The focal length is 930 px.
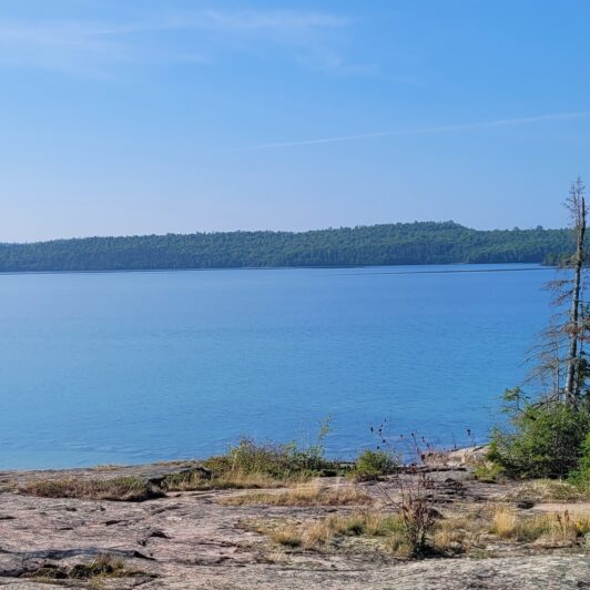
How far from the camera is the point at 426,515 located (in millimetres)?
16583

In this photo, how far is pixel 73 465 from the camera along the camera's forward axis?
170 feet

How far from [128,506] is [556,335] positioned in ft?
87.8

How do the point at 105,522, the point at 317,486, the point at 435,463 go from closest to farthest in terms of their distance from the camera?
1. the point at 105,522
2. the point at 317,486
3. the point at 435,463

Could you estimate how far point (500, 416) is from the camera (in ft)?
222

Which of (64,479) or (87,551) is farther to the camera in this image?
(64,479)

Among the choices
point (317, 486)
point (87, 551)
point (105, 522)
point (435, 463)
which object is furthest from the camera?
point (435, 463)

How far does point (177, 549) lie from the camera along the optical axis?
638 inches

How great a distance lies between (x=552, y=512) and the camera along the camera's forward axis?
19.8 m

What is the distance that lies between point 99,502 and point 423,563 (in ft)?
32.4

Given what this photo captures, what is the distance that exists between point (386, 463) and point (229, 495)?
33.6ft

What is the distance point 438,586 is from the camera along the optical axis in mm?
12975

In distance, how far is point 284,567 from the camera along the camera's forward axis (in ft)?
48.7

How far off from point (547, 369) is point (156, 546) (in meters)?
30.1

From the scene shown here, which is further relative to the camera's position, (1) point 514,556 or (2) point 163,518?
(2) point 163,518

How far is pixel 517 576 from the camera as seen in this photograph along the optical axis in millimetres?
13372

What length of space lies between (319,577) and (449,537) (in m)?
4.00

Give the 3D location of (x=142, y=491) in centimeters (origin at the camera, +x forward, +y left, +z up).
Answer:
(2337, 389, -505)

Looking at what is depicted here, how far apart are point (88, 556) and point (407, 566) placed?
17.0 ft

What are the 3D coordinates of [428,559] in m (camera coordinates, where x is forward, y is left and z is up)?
(15.70, -2.21, -4.43)

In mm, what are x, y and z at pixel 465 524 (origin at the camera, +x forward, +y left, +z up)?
(18509, -3301, -4495)

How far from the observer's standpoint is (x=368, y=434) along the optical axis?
2239 inches
